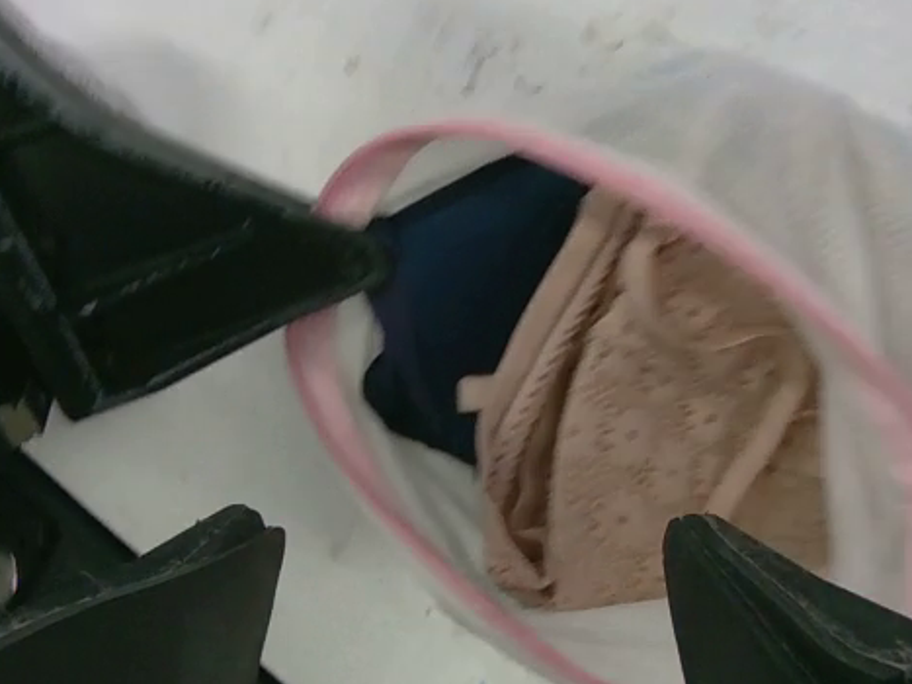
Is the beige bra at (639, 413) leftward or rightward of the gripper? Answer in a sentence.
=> Aligning the TCP with the beige bra at (639, 413) requires a shift to the right.
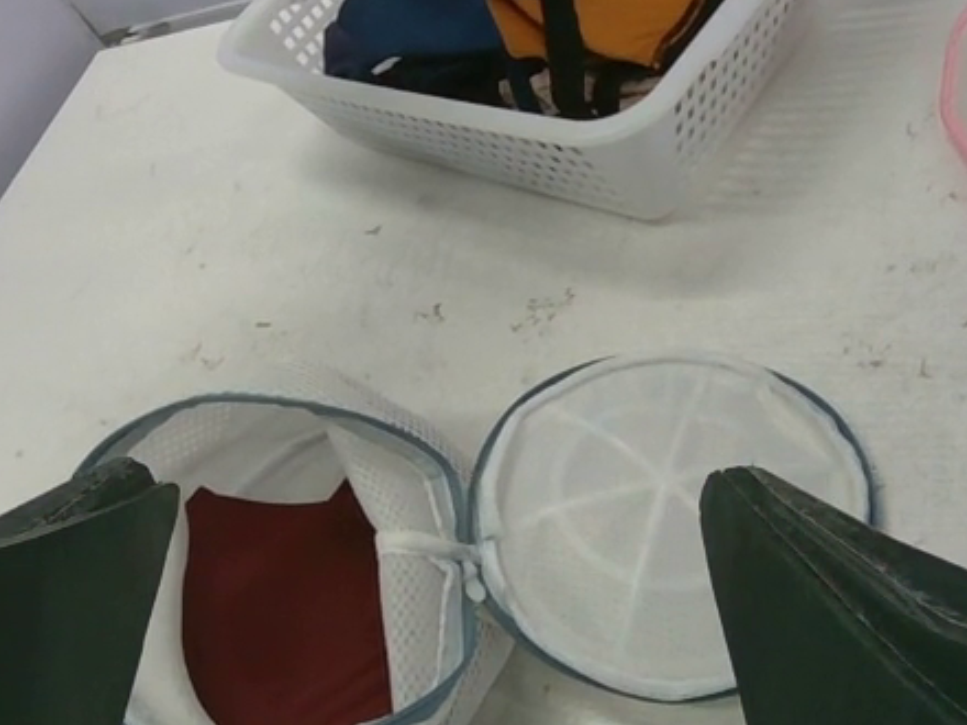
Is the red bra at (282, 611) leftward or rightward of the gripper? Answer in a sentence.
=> Aligning the TCP with the red bra at (282, 611) requires a shift to the left.
